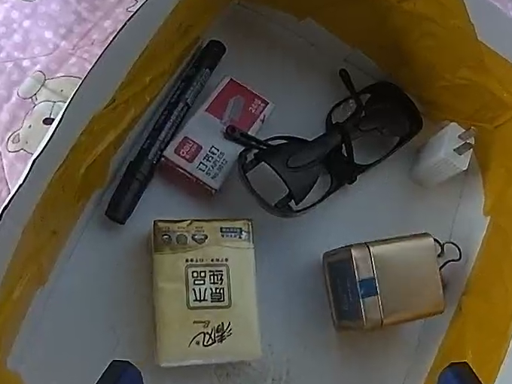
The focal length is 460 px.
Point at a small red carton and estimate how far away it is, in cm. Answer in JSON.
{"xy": [203, 156], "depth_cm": 25.7}
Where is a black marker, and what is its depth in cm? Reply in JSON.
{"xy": [186, 92], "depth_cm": 26.3}
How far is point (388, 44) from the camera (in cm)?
29.1
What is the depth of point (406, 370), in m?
0.286
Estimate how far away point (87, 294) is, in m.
0.233
